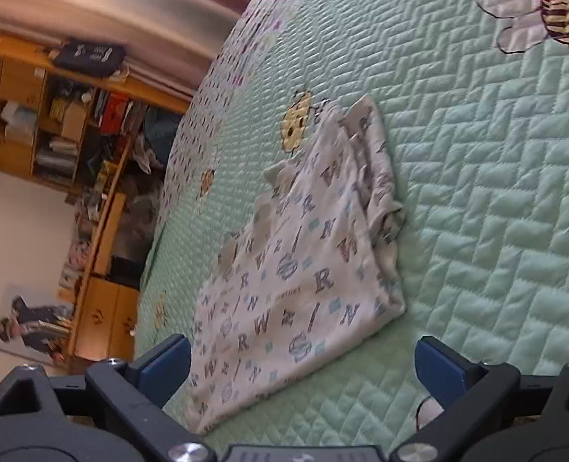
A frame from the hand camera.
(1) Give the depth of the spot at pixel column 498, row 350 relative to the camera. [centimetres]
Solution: About 15.4 centimetres.
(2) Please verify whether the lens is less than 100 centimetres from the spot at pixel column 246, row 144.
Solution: Yes.
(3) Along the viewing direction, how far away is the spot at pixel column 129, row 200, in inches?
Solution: About 95.1 inches.
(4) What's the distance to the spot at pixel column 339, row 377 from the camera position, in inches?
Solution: About 9.9 inches.
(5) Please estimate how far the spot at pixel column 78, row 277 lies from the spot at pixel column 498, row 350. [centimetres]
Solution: About 248.1 centimetres.
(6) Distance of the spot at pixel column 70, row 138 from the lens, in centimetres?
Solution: About 226.8 centimetres.
